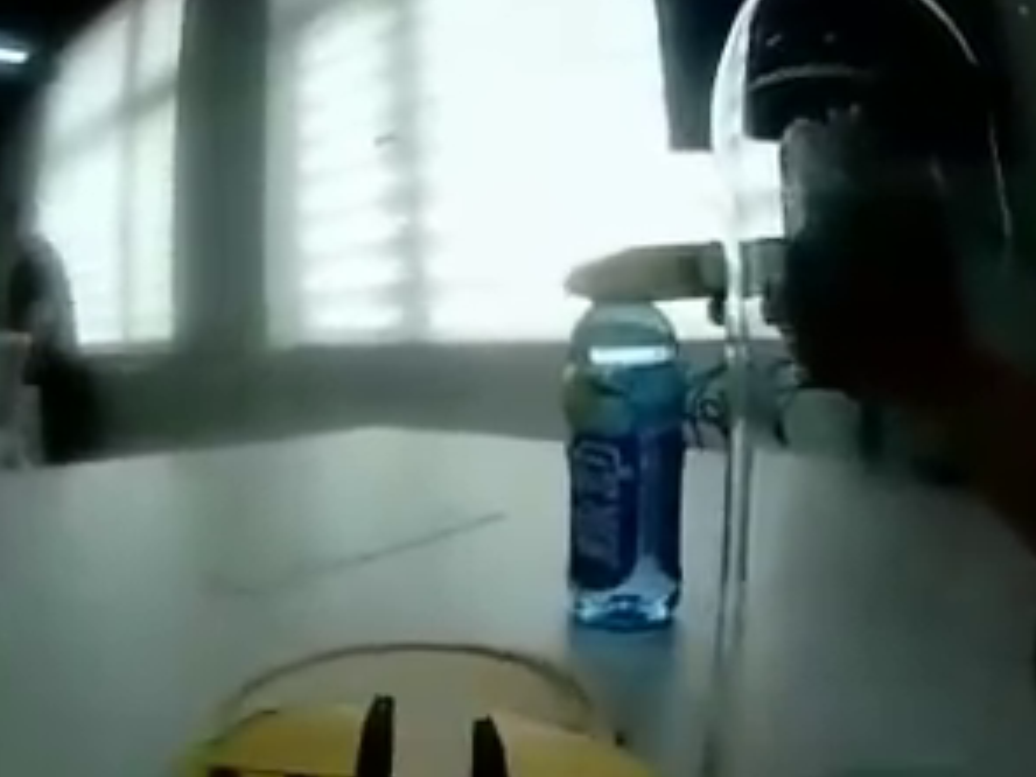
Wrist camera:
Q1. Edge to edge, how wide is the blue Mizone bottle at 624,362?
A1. Best guess: 6.3 centimeters.

